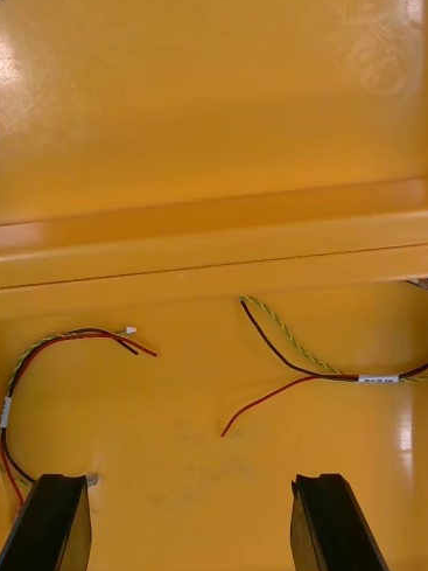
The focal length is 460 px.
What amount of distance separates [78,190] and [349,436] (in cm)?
22.6

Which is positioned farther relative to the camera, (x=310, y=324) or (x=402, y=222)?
(x=310, y=324)

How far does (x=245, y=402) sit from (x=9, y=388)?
0.148m

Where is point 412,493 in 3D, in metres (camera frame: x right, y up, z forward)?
(0.132, -0.138, 0.318)

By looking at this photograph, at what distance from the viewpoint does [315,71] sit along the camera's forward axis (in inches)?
9.23

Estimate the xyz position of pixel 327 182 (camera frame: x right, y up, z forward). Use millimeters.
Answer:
(62, 56, 253)

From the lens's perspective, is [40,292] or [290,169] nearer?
[40,292]

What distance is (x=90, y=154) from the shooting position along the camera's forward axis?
24.5 centimetres

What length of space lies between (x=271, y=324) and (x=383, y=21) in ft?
0.561

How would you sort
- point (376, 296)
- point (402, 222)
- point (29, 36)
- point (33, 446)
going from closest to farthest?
point (402, 222) < point (29, 36) < point (376, 296) < point (33, 446)

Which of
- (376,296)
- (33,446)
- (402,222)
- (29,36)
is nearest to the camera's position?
(402,222)

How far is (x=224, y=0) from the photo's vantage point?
223mm

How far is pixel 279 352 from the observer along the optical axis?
11.14 inches

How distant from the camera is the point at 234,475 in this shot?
12.25 inches

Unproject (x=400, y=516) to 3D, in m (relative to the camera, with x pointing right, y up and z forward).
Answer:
(0.126, -0.157, 0.323)

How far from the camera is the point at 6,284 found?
20.2 cm

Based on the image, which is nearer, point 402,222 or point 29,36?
point 402,222

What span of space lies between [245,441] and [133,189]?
0.573 feet

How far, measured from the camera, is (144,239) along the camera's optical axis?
0.199 metres

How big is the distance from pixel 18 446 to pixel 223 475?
0.451 feet

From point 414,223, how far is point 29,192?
0.197 m

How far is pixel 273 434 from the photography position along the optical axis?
0.989 feet

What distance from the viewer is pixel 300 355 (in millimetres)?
284
